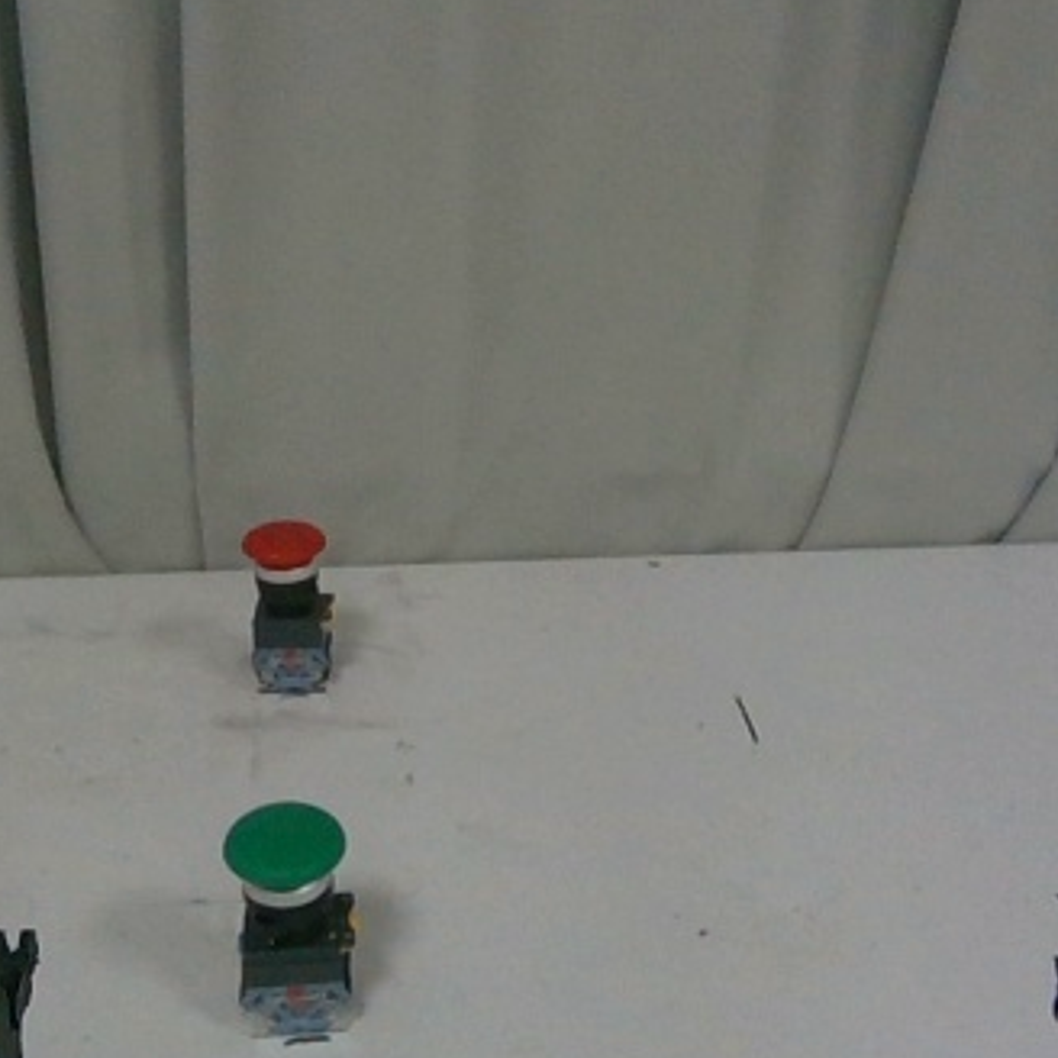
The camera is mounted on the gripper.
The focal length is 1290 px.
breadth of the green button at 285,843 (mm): 37
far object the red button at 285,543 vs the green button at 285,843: red button
